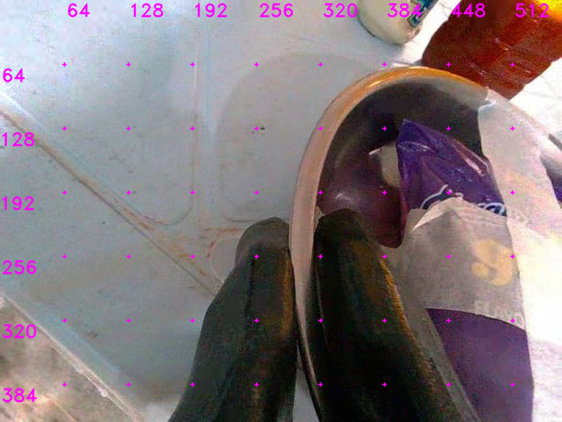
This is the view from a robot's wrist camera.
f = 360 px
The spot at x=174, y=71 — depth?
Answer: 13.6 cm.
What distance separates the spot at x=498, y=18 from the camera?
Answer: 18.8 cm.
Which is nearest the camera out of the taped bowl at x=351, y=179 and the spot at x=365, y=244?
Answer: The spot at x=365, y=244.
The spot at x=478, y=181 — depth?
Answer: 11.8 cm.
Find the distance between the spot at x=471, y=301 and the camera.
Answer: 8.9 cm.
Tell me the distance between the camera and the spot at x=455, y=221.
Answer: 10.5 cm.
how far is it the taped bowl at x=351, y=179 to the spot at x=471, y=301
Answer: 5.6 cm.
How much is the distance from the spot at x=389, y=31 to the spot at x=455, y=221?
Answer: 15.9 cm.
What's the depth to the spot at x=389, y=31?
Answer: 21.5 cm.
